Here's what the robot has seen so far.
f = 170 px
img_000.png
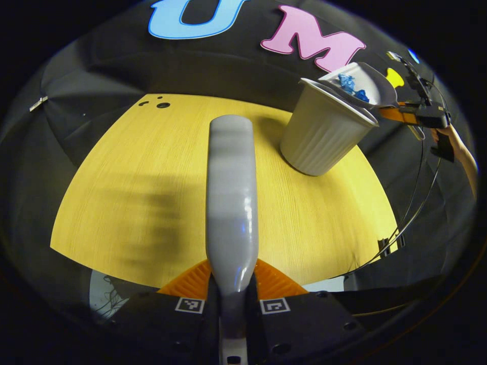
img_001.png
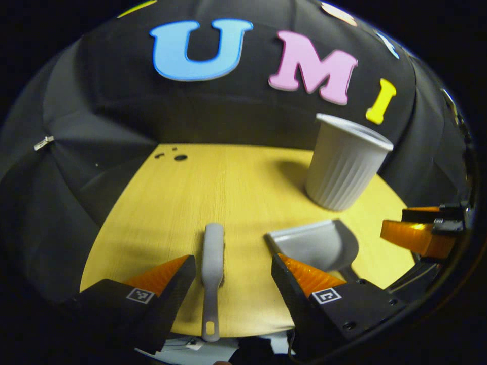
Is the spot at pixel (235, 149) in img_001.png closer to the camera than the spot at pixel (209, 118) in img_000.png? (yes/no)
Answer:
No
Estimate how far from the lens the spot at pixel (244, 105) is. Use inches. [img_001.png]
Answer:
22.1 inches
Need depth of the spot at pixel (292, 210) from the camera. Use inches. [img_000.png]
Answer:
14.6 inches
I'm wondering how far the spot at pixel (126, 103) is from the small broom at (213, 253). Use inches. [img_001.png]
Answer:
26.4 inches
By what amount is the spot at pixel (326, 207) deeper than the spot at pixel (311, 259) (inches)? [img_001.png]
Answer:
6.1 inches
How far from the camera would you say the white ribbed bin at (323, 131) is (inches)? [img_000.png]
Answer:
12.9 inches
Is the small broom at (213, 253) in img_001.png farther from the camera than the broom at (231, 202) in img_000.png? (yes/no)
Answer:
Yes
